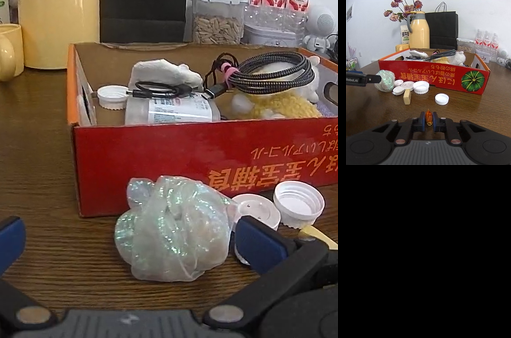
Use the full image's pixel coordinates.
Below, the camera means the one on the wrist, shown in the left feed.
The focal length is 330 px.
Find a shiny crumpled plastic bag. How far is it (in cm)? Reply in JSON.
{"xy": [173, 231], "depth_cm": 15.6}
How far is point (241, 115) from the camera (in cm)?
30.4
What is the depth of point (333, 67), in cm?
36.1
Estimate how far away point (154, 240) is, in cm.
15.8
